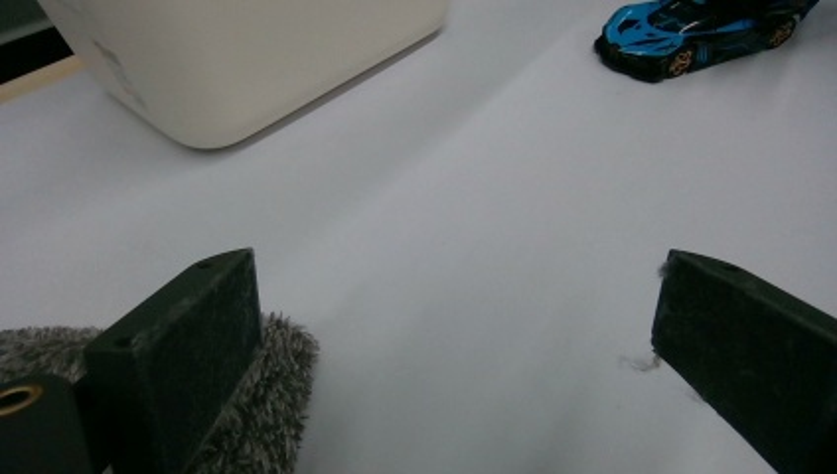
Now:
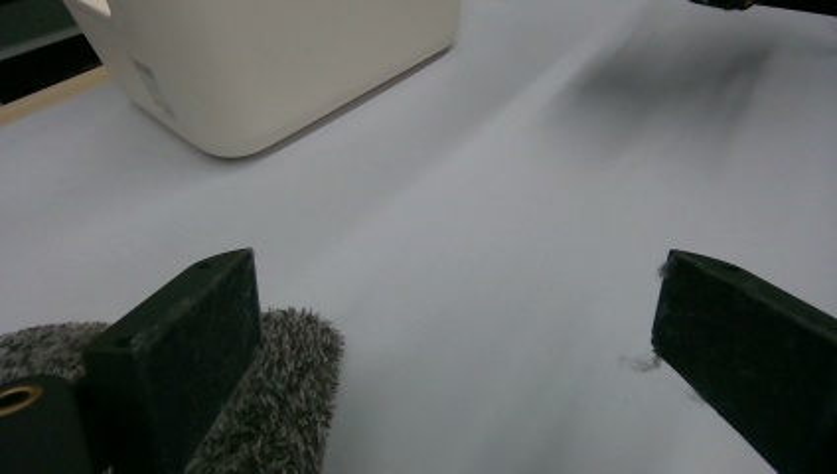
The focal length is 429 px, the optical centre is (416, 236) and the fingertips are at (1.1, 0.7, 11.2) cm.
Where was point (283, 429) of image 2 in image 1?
[246, 446]
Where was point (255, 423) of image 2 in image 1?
[216, 440]
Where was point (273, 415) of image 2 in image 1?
[236, 431]
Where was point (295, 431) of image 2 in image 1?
[260, 447]
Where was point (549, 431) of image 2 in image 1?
[541, 437]
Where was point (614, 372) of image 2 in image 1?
[613, 372]
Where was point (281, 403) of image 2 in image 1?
[245, 417]
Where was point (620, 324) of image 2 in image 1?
[618, 324]
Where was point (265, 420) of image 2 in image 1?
[227, 437]
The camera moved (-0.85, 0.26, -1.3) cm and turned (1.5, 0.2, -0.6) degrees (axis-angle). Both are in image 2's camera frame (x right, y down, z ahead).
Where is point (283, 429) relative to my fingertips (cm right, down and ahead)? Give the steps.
Same point in image 1: (246, 446)
Lens distortion: small
Corrected for the turn = (246, 446) rotated by (-1.5, -0.2, 0.6) degrees = (240, 459)
Disparity in x = 240 - 283 = -43 px
Pixels from centre = 240 - 416 = -176 px
Depth = (focal length · move right - pixels from centre · move ahead) / disparity = (429 · (-0.85) - (-176) · (-1.3)) / (-43) = (-364.65 - 228.8) / (-43) = -593.45 / (-43) = 13.8 cm
Right of the camera = (x - centre x) · depth / focal length = (283 - 416) · 13.8 / 429 = -4.3 cm
Down from the camera = (y - centre y) · depth / focal length = (429 - 236) · 13.8 / 429 = 6.2 cm
Offset = (right, down, depth) - fingertips = (-4.3, 6.2, 13.8) - (1.1, 0.7, 11.2) = (-5.4, 5.5, 2.6) cm
Would closing now pinch that exact spot? no
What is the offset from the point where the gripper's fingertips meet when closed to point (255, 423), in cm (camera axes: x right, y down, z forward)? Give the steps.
Same point in image 1: (216, 440)
Lens distortion: small
Corrected for the turn = (216, 440) rotated by (-1.5, -0.2, 0.6) degrees = (209, 452)
Disparity in x = 209 - 255 = -46 px
Pixels from centre = 209 - 416 = -207 px
Depth = (focal length · move right - pixels from centre · move ahead) / disparity = (429 · (-0.85) - (-207) · (-1.3)) / (-46) = (-364.65 - 269.1) / (-46) = -633.75 / (-46) = 13.8 cm
Right of the camera = (x - centre x) · depth / focal length = (255 - 416) · 13.8 / 429 = -5.2 cm
Down from the camera = (y - centre y) · depth / focal length = (423 - 236) · 13.8 / 429 = 6.0 cm
Offset = (right, down, depth) - fingertips = (-5.2, 6.0, 13.8) - (1.1, 0.7, 11.2) = (-6.3, 5.3, 2.6) cm
Would closing now pinch that exact spot? no
